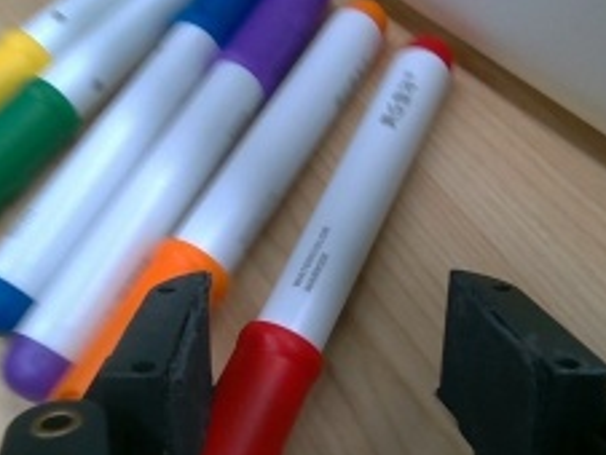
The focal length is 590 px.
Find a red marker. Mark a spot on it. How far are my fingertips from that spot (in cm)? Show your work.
Where the fingertips would meet: pixel (326, 310), depth ≈ 11.2 cm
Red marker: pixel (266, 378), depth ≈ 10.5 cm
Forward = object depth - fingertip depth = 10.5 - 11.2 = -0.7 cm
Right of the fingertips ≈ -1.1 cm
Down from the fingertips ≈ 1.2 cm
Straight-line distance = √(forward² + right² + down²) = √((-0.7)² + (-1.1)² + 1.2²) = 1.8 cm
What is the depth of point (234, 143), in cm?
13.9
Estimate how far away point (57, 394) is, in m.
0.108
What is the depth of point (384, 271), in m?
0.131
